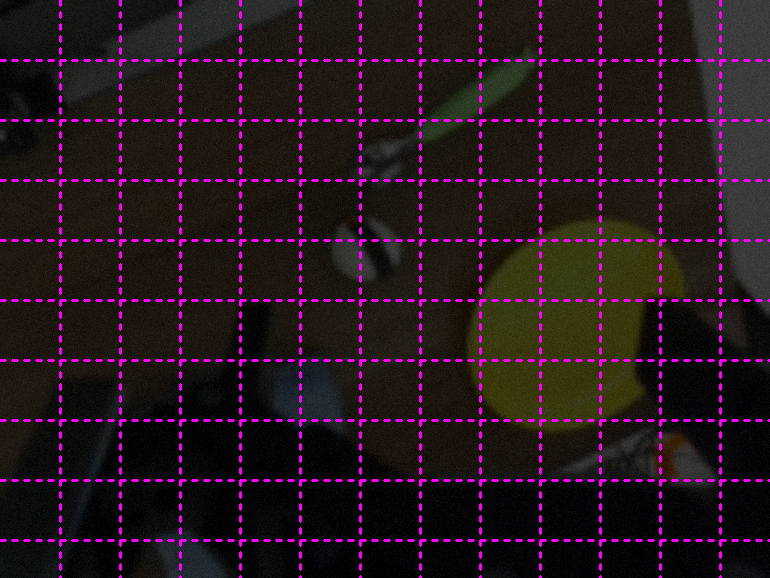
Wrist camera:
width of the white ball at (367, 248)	4.9 centimeters.
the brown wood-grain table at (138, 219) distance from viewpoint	45.1 centimeters.
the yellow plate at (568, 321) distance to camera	54.0 centimeters.
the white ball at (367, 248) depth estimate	45.3 centimeters.
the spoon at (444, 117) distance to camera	45.3 centimeters.
